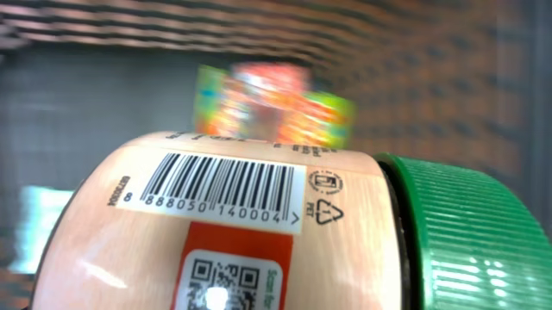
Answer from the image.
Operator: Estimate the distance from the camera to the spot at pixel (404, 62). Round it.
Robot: 11 in
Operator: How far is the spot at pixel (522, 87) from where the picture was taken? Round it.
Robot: 8 in
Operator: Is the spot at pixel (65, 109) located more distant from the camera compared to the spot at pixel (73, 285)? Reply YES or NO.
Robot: YES
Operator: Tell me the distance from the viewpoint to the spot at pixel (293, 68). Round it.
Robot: 12 in
